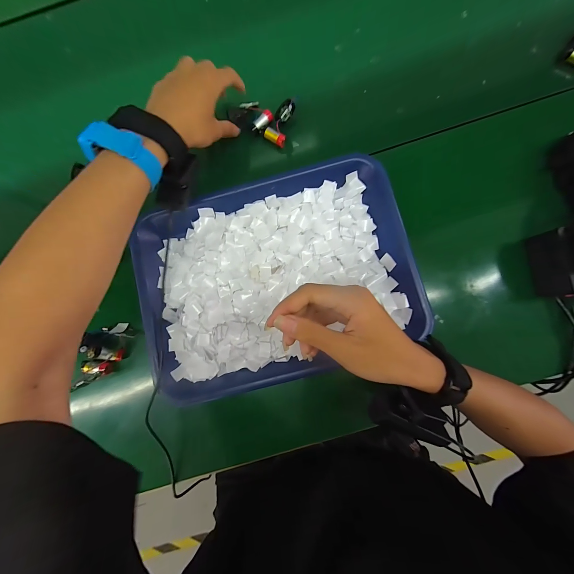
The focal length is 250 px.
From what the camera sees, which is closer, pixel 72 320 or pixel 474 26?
pixel 72 320

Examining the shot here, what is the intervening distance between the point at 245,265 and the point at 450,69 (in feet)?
1.406

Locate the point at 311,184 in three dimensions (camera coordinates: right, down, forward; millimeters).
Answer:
(33, -136, 330)

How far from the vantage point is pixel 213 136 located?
0.965 ft

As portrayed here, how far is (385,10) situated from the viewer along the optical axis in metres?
0.394

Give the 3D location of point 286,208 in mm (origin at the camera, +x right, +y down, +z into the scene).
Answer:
(0, -105, 335)

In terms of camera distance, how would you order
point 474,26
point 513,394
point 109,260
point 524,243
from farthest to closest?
point 474,26
point 524,243
point 513,394
point 109,260

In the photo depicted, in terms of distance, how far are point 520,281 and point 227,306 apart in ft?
1.286

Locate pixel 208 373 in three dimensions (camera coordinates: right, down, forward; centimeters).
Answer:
(-9.8, 10.8, 31.1)

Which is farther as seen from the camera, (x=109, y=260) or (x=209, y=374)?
(x=209, y=374)

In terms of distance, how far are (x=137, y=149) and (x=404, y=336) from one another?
0.916 ft

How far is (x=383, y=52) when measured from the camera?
41.7 cm

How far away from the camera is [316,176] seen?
324 mm

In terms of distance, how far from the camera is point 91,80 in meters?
0.484

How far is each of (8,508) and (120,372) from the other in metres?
0.233

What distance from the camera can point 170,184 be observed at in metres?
0.278

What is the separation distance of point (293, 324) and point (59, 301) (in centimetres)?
16.9

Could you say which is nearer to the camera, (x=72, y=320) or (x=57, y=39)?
(x=72, y=320)

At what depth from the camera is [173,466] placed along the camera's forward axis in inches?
12.14

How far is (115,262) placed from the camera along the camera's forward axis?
8.52 inches

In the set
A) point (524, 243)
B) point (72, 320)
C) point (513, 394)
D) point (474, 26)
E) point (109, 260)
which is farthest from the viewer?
point (474, 26)

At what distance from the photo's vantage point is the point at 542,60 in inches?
13.93

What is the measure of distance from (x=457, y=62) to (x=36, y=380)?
607mm
